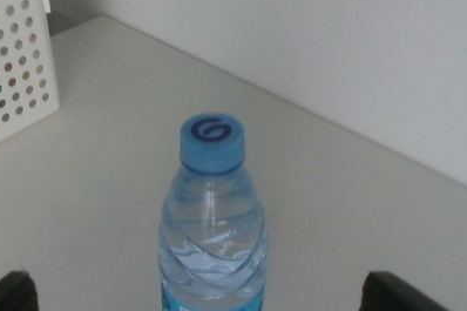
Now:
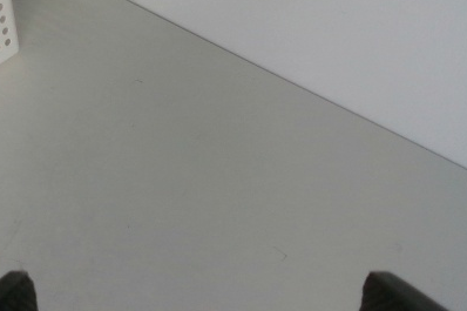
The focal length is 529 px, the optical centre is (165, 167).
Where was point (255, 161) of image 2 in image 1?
[350, 249]
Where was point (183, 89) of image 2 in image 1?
[252, 154]
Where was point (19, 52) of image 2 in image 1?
[59, 110]
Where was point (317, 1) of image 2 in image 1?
[433, 39]
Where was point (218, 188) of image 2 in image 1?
[299, 285]
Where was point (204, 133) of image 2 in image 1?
[279, 208]
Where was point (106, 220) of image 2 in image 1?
out of view
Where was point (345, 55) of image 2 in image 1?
out of view
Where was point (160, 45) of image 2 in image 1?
[224, 102]
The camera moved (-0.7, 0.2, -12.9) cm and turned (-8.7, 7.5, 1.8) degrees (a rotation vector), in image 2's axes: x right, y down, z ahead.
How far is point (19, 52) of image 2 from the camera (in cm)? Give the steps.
Same point in image 1: (59, 110)
Lens distortion: small
With the camera's turn undone = (59, 110) rotated by (8.7, -7.5, -1.8) degrees = (-23, 28)
Shift in x = -23 - 19 = -42 px
Pixels from centre = -23 - 165 = -188 px
Depth = (focal length · move right - pixels from centre · move ahead) / shift = (529 · (-0.7) - (-188) · (-12.9)) / (-42) = (-370.3 - 2425.2) / (-42) = -2795.5 / (-42) = 66.6 cm
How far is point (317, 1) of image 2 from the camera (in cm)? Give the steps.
Same point in image 1: (433, 39)
Lens distortion: small
With the camera's turn undone = (433, 39) rotated by (8.7, -7.5, -1.8) degrees = (356, -48)
Shift in y = -48 - 1 = -49 px
Pixels from centre = -48 - 167 = -215 px
Depth = (focal length · move down - pixels from centre · move ahead) / shift = (529 · 0.2 - (-215) · (-12.9)) / (-49) = (105.8 - 2773.5) / (-49) = -2667.7 / (-49) = 54.4 cm
